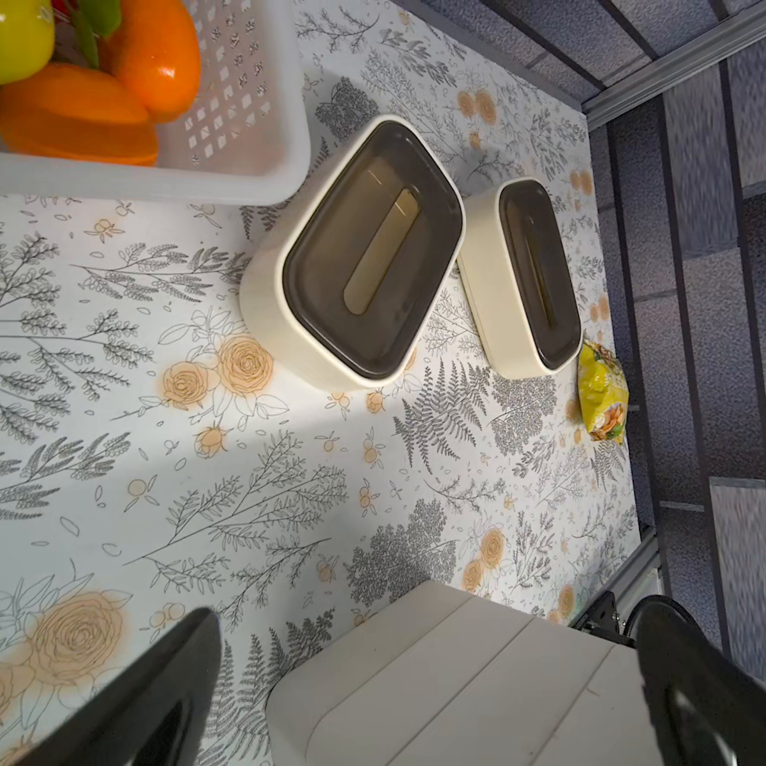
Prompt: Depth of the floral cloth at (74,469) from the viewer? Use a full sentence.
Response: Looking through the camera, the floral cloth at (74,469) is about 23.9 cm away.

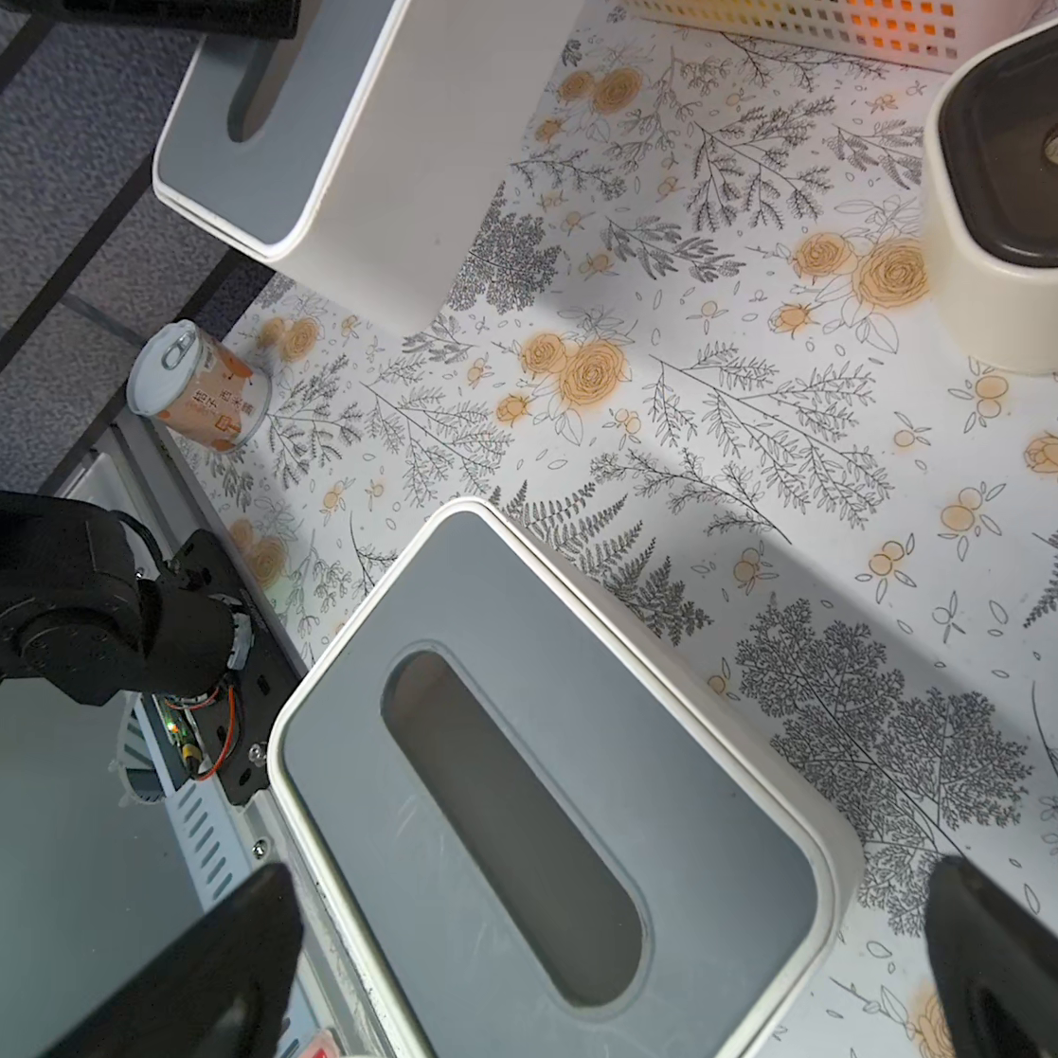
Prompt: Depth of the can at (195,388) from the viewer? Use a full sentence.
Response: Looking through the camera, the can at (195,388) is about 46.0 cm away.

